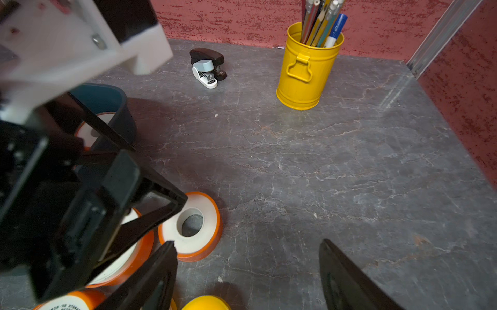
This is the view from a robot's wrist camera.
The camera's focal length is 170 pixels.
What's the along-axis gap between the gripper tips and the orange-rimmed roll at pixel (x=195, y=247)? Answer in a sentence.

The approach depth from the fingertips to the orange-rimmed roll at pixel (x=195, y=247) is about 6.3 centimeters.

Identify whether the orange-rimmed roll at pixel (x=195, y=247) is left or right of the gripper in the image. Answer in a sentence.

Compared with the jaws, the orange-rimmed roll at pixel (x=195, y=247) is off to the left.

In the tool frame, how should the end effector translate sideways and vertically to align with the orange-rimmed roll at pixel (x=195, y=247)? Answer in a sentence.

The alignment correction needed for the orange-rimmed roll at pixel (x=195, y=247) in the end effector's frame is 5.5 centimeters left and 8.3 centimeters down.

